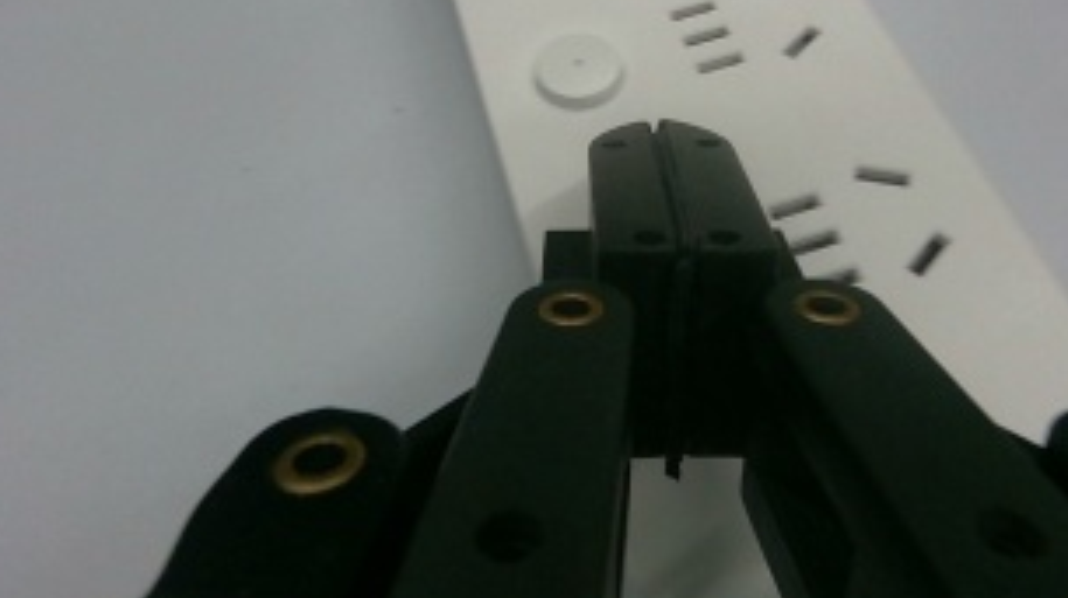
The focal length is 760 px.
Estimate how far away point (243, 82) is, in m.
0.173
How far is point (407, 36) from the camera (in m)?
0.176
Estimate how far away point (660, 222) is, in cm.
8.6
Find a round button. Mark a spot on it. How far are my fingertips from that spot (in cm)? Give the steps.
Where the fingertips would meet: at (639, 198), depth: about 10.8 cm
Round button: at (576, 64), depth: about 12.5 cm
Forward = object depth - fingertip depth = 12.5 - 10.8 = 1.7 cm
Right of the fingertips: about -1.0 cm
Down from the fingertips: about -2.3 cm
Total distance = sqrt(forward^2 + right^2 + down^2) = sqrt(1.7^2 + (-1.0)^2 + (-2.3)^2) = 3.0 cm
